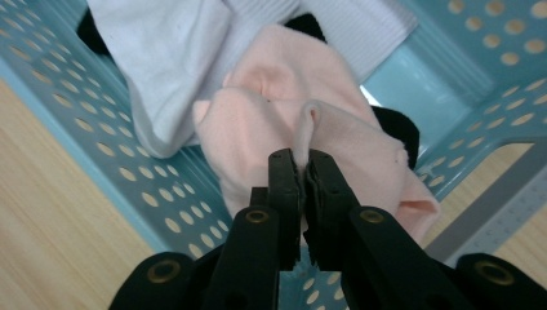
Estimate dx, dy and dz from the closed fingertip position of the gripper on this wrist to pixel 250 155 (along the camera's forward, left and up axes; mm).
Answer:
(10, 18, 6)

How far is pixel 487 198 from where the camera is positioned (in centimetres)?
11.2

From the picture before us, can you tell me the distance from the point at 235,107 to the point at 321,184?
6.1 cm

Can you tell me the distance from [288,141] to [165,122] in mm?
70

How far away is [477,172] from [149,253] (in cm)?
22.7

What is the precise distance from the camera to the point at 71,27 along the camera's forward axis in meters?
0.20

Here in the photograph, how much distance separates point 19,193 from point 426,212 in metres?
0.25

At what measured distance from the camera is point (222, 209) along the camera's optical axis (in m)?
0.18

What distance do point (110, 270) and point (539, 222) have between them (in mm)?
288

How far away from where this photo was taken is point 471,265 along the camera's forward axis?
57mm

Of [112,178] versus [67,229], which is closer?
[112,178]

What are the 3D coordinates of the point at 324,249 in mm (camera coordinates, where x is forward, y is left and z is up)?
(77, -14, -26)

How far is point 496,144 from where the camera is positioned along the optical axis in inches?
5.40

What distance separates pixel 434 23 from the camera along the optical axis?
185 millimetres

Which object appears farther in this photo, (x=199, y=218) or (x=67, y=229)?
(x=67, y=229)

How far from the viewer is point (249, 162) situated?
12.2 cm

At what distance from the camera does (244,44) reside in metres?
0.16

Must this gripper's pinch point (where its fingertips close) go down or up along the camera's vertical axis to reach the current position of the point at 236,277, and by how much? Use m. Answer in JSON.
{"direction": "down", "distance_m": 0.016}

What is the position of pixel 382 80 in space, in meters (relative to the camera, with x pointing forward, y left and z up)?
(0.188, -0.074, 0.050)

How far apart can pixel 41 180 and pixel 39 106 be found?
11.4cm

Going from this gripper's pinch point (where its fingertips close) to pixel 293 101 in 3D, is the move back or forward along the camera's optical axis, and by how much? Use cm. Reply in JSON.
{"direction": "forward", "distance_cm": 2.4}

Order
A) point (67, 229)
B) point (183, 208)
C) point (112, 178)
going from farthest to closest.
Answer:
point (67, 229)
point (183, 208)
point (112, 178)

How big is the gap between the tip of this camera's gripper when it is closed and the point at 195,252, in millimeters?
55

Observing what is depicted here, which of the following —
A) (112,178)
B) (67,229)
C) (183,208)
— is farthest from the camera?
(67,229)

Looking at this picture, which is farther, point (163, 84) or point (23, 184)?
point (23, 184)

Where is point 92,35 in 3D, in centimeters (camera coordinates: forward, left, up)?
(18.3, 11.9, 7.8)

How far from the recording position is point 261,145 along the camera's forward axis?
4.81 inches
